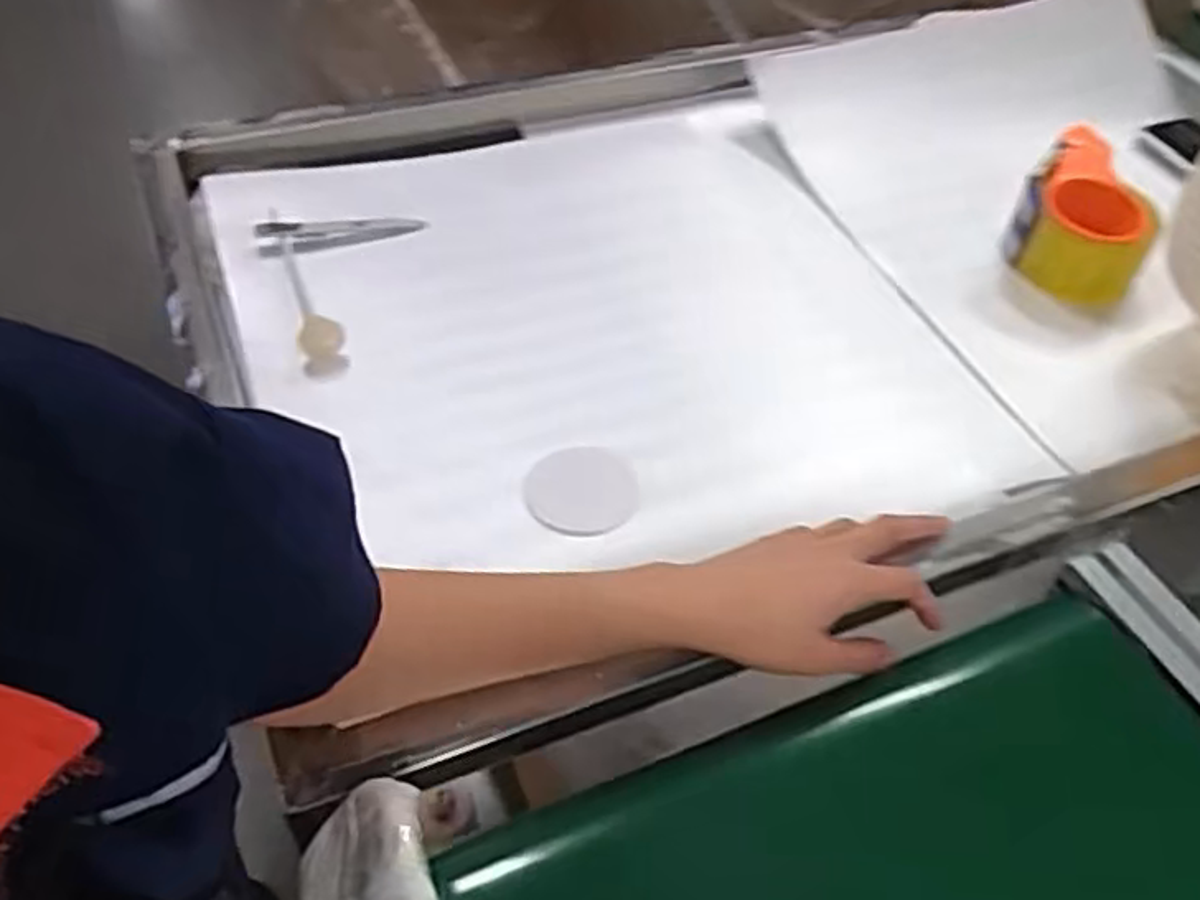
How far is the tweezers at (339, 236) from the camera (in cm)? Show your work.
Edges: (254, 235), (423, 230)
Actual size across the view ~ 13.3 cm
Size in the image = sqrt((423 - 254)**2 + (235 - 230)**2) = 169 px
Focal length ~ 1010 px
Depth = focal length * actual size / size in the image = 1010 * 13.3 / 169 = 79.5 cm
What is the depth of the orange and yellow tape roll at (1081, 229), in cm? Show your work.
Edges: (1106, 140), (1027, 283)
Actual size across the view ~ 13.3 cm
Size in the image = sqrt((1106 - 1027)**2 + (283 - 140)**2) = 163 px
Depth = focal length * actual size / size in the image = 1010 * 13.3 / 163 = 82.4 cm
